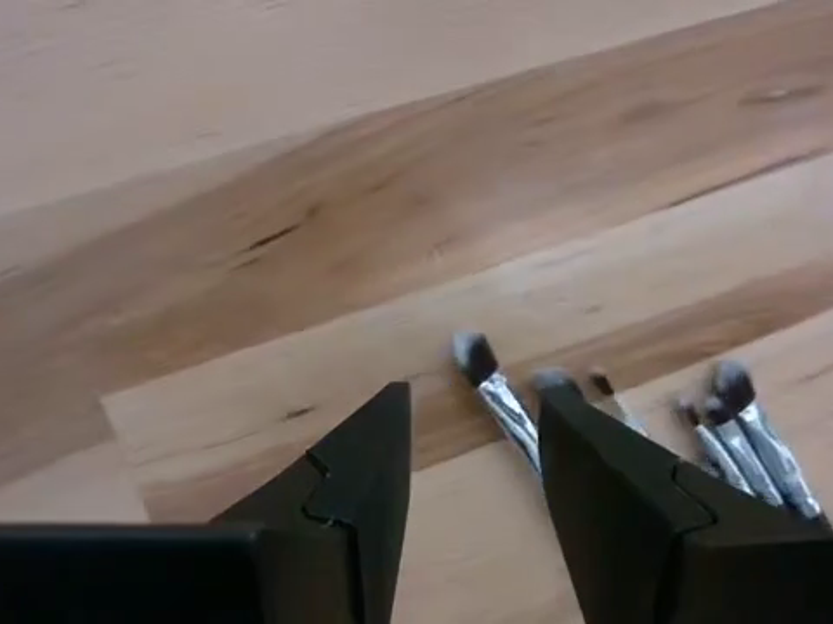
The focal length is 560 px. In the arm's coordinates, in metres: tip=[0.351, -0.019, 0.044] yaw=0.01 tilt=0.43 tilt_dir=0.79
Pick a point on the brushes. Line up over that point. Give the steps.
Brushes: at (495, 397)
Going straight down, the gripper lands at: (417, 385)
Offset right in the picture ≈ 0.020 m
Offset up in the picture ≈ -0.003 m
Picture right, in the arm's axes = (cos(yaw), sin(yaw)) = (cos(0.01), sin(0.01)) = (1.000, 0.010)
Picture up, in the arm's axes = (-sin(yaw), cos(yaw)) = (-0.010, 1.000)
Move = offset right × picture right + offset up × picture up = 0.020 × (1.000, 0.010) + (-0.003) × (-0.010, 1.000) = (0.020, -0.003) m
Goal = tip + move = (0.351, -0.019) + (0.020, -0.003) = (0.371, -0.022) m
Length of the move = √(0.020² + (-0.003)²) = 0.02022 m
Lined up already (within 0.02 m)? 0.02022 ≥ 0.02, so no
